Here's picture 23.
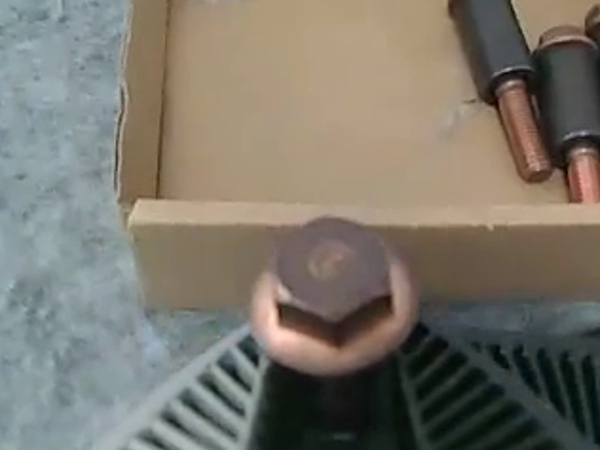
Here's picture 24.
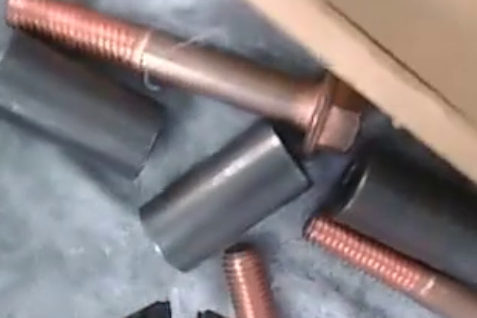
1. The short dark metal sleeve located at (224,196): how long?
Estimated 34 mm.
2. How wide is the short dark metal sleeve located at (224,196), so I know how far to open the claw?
It's about 17 mm across.
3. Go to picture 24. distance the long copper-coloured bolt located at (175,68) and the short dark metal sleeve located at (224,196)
Somewhere around 28 mm.
